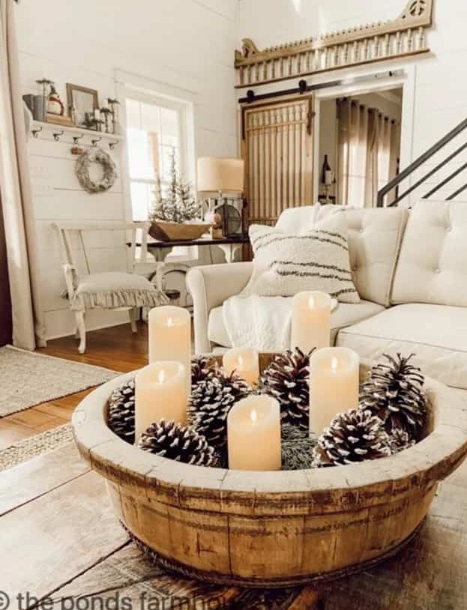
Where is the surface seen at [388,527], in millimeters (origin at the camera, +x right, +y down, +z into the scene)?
(169, 243, 508)

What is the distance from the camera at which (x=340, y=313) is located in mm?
1914

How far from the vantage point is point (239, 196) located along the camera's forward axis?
5253 millimetres

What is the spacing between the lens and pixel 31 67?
3270 mm

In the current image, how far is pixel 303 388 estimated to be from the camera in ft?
2.57

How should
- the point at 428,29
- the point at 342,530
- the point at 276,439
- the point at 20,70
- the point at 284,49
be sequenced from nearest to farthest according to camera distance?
the point at 342,530
the point at 276,439
the point at 20,70
the point at 428,29
the point at 284,49

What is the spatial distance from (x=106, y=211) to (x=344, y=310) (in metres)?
2.54

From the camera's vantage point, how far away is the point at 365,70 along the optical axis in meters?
4.39

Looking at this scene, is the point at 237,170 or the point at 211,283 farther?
the point at 237,170

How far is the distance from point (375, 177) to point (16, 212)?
5336mm

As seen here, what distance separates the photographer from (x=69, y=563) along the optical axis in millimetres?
557

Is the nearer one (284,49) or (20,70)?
(20,70)

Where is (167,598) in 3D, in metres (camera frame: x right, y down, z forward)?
(-0.07, 0.32, 0.51)

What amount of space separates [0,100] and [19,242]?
89 cm

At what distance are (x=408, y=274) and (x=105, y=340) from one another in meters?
2.26

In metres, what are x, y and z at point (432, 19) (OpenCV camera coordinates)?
(1.68, -2.42, 3.96)

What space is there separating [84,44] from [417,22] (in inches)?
109

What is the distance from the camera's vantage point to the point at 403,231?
2230 mm

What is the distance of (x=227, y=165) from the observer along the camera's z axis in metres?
4.25

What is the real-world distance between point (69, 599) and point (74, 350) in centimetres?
287

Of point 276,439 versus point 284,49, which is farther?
point 284,49

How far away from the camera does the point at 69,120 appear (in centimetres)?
343

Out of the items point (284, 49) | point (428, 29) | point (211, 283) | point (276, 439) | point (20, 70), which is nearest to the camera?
point (276, 439)
